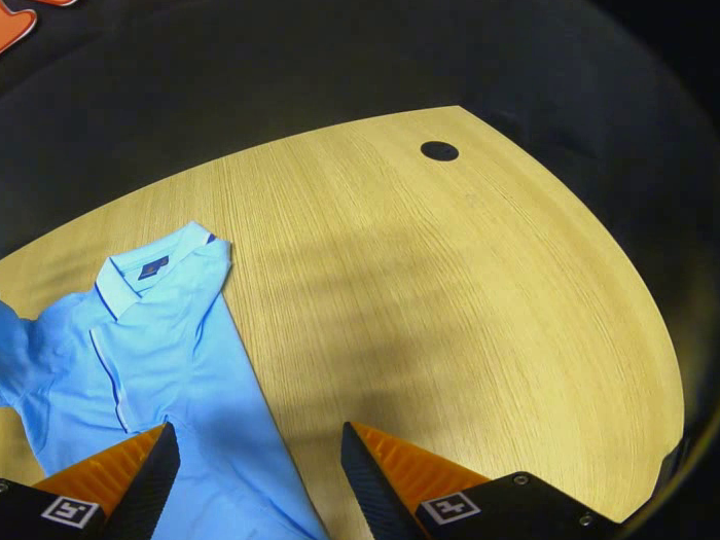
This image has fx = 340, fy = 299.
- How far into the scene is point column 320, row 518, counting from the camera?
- 170mm from the camera.
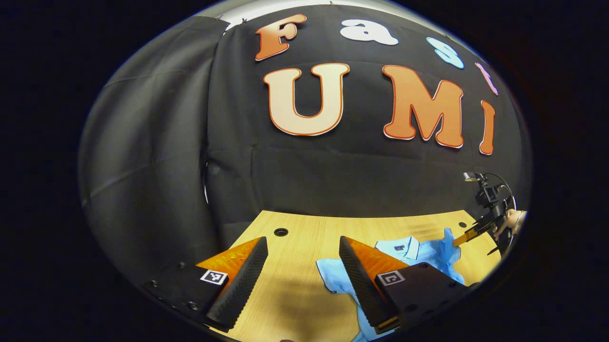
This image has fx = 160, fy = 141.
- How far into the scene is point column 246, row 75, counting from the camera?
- 494mm from the camera.
